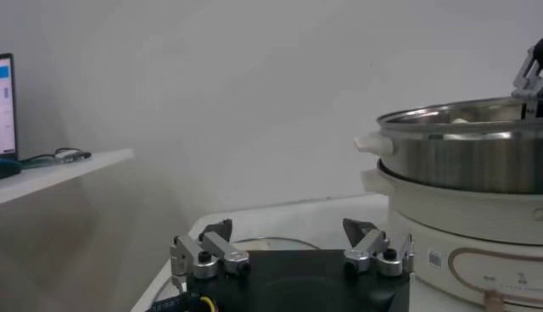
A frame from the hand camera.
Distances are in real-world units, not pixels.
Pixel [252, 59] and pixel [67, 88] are 47.2 cm apart.
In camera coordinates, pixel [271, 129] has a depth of 69.8 cm.
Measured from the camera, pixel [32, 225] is 77.3 cm away.
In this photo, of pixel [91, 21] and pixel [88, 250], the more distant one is pixel [88, 250].
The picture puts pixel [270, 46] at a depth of 65.6 cm.
